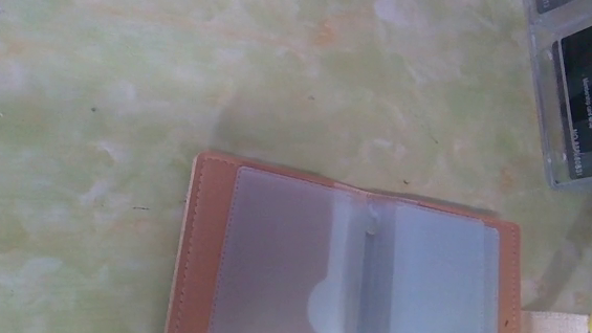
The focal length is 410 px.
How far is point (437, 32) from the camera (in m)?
0.22
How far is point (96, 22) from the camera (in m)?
0.15
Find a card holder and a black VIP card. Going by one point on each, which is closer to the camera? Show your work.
Card holder: at (353, 326), depth ~ 17.2 cm
Black VIP card: at (584, 51), depth ~ 23.4 cm
Comparison: 17.2 < 23.4
Closer to the camera: card holder
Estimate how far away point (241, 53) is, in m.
0.17
